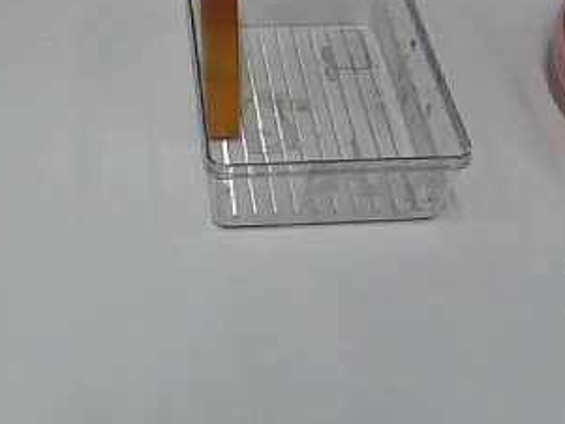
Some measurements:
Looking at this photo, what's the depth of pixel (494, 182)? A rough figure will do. 20in
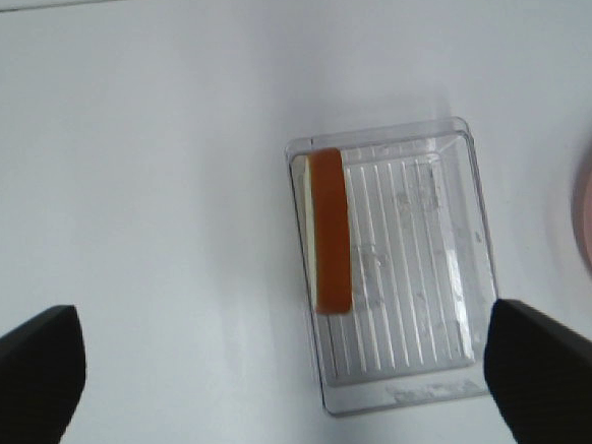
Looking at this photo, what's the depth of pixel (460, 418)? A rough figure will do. 16in
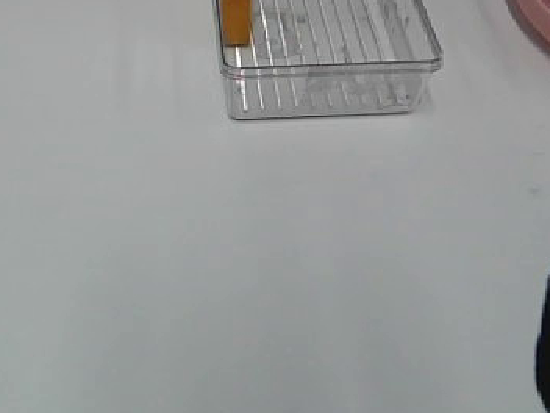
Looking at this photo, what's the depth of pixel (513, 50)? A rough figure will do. 21in
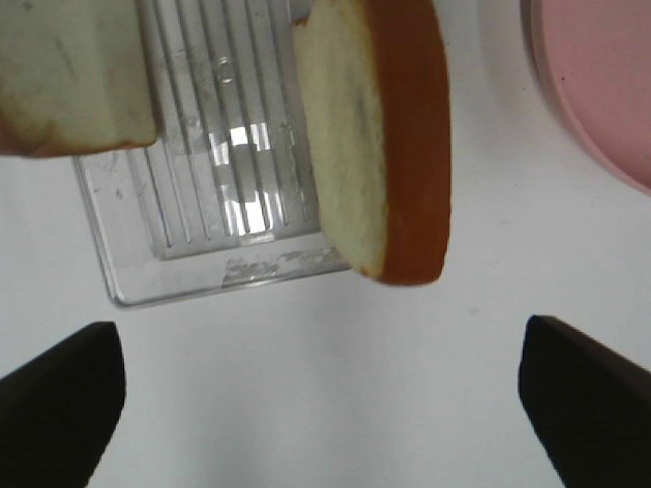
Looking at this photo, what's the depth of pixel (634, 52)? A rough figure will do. 10in
